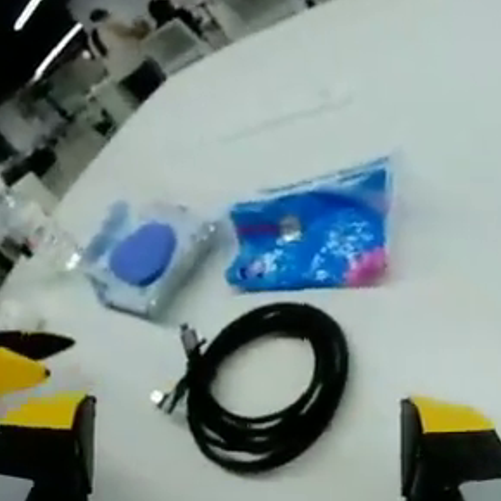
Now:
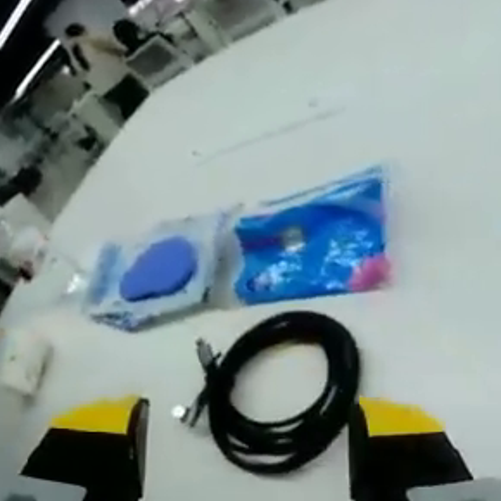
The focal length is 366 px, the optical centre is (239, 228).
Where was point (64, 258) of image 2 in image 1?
[65, 236]
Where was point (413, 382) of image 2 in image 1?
[404, 386]
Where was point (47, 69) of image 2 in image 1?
[67, 53]
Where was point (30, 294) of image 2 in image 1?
[28, 271]
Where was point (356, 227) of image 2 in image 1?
[357, 218]
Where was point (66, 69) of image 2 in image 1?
[86, 54]
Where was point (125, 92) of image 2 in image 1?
[140, 79]
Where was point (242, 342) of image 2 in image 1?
[228, 332]
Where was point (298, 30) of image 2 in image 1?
[314, 23]
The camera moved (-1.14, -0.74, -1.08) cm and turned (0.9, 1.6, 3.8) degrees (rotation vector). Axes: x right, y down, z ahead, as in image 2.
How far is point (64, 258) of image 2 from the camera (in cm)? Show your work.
In image 1: (65, 236)
Lens distortion: too large to triangulate
Estimated depth: about 50.4 cm
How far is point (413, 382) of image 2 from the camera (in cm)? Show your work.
In image 1: (404, 386)
Lens distortion: too large to triangulate
Estimated depth: about 17.0 cm
